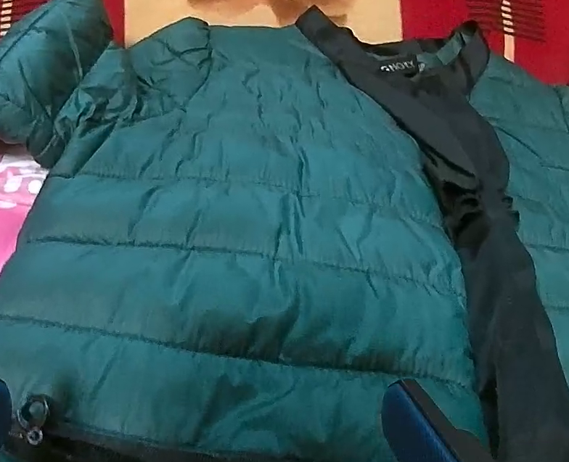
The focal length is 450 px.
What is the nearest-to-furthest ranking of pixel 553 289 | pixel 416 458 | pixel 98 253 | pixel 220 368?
pixel 416 458 < pixel 220 368 < pixel 98 253 < pixel 553 289

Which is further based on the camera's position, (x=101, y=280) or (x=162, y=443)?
(x=101, y=280)

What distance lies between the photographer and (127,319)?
15.9 cm

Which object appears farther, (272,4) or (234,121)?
(272,4)

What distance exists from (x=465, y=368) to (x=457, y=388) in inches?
0.45

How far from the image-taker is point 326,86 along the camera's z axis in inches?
12.63

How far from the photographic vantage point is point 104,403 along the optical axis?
0.13 metres

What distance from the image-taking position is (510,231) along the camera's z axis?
0.23 metres

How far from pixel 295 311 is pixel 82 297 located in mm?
84

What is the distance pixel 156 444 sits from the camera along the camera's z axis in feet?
0.42

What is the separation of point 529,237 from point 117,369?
22.3 cm

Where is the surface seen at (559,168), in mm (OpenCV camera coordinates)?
(223, -52, 309)

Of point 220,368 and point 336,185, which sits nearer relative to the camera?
point 220,368

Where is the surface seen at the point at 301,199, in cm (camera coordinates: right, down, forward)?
(0.9, -1.5, 22.1)

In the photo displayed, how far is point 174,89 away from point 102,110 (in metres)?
0.08

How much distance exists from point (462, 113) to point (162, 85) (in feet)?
0.75

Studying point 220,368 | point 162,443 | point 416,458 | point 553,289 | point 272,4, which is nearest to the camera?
point 416,458

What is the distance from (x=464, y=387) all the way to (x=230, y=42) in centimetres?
30.9

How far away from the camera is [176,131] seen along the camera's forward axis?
252mm

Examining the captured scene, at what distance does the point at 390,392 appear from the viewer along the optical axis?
11.2 centimetres

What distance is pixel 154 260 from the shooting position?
0.590 feet

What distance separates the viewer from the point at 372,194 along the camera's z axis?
23.2 cm

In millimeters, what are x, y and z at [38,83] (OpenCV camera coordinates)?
(-129, -83, 207)
